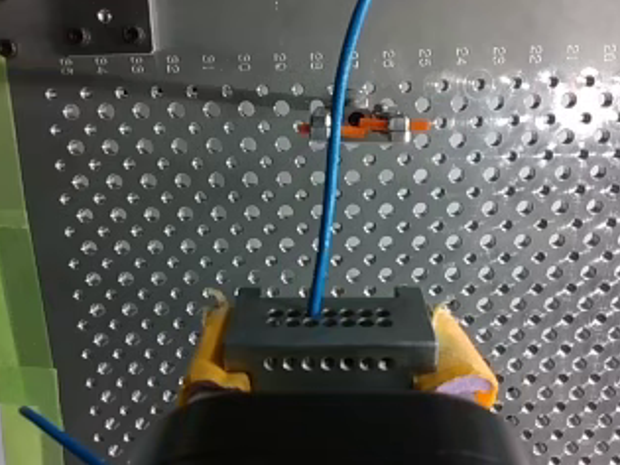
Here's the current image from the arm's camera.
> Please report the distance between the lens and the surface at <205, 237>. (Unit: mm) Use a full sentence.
In camera coordinates, the surface at <205, 237> has a depth of 357 millimetres.
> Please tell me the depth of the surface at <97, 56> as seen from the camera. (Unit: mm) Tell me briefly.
The surface at <97, 56> is at a depth of 334 millimetres.
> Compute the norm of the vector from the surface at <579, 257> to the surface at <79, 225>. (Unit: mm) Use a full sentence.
The direct distance between the surface at <579, 257> and the surface at <79, 225> works out to 300 millimetres.
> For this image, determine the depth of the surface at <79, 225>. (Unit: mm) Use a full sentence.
Measured from the camera, the surface at <79, 225> is 358 millimetres away.
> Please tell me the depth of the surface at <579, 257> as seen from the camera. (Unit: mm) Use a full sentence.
By my estimate, the surface at <579, 257> is 352 millimetres from the camera.
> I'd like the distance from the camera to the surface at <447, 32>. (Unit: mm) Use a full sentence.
In camera coordinates, the surface at <447, 32> has a depth of 325 millimetres.
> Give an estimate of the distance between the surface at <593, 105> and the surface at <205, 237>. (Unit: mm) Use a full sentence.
The straight-line distance between the surface at <593, 105> and the surface at <205, 237> is 234 millimetres.
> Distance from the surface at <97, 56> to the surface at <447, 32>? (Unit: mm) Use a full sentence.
In the real scene, the surface at <447, 32> and the surface at <97, 56> are separated by 193 millimetres, point to point.
